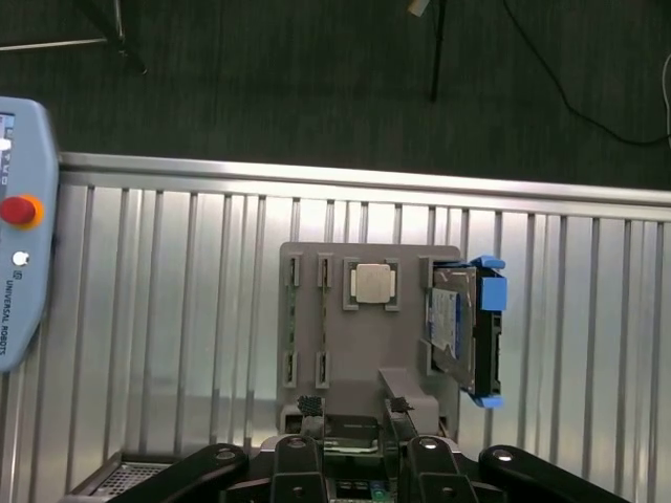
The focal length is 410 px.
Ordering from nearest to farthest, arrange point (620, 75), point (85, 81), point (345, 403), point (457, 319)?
1. point (457, 319)
2. point (345, 403)
3. point (85, 81)
4. point (620, 75)

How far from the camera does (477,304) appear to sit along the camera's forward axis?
1.074 ft

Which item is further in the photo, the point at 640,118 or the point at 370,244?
the point at 640,118

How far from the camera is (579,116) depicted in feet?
4.530

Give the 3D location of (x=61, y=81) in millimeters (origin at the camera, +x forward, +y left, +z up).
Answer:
(1312, 879, 564)

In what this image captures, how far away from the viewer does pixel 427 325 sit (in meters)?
0.455

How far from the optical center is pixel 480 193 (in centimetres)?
48.9

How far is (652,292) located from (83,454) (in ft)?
2.273

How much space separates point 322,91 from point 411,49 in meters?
0.334

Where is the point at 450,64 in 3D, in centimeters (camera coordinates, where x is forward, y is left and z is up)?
(137.2, -38.7, 64.2)

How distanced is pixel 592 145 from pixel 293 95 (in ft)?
3.333

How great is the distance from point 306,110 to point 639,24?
1.192 m

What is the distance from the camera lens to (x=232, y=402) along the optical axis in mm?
469

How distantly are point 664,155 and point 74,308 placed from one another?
1733 mm

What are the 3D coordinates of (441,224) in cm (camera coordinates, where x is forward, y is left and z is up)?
(48.5, -12.6, 3.7)

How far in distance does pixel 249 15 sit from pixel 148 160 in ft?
3.637

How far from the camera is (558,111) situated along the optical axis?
1.378 meters

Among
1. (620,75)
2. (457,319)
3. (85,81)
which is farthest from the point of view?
(620,75)

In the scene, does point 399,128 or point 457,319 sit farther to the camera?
point 399,128

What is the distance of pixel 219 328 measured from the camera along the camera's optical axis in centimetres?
47.3

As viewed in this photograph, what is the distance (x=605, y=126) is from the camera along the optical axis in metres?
1.383

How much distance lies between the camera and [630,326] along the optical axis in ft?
1.605

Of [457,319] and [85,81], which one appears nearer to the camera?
[457,319]
